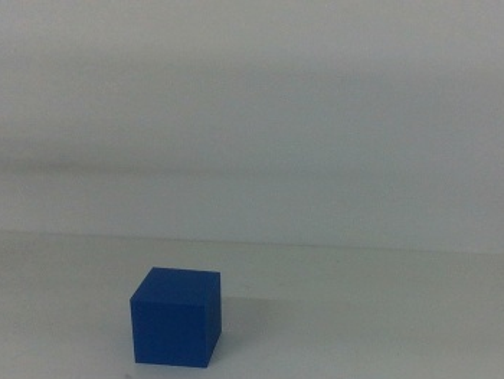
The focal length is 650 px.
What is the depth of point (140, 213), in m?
0.640
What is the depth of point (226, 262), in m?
0.610
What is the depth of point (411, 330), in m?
0.515
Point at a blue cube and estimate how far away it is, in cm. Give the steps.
Pixel: (176, 317)
Opposite edges: (172, 365), (178, 269)
Size in pixels = sqrt((178 - 172)^2 + (365 - 269)^2) = 96 px
Actual size: about 6.9 cm
Distance = focal length * actual size / size in pixels = 650 * 6.9 / 96 = 46.7 cm
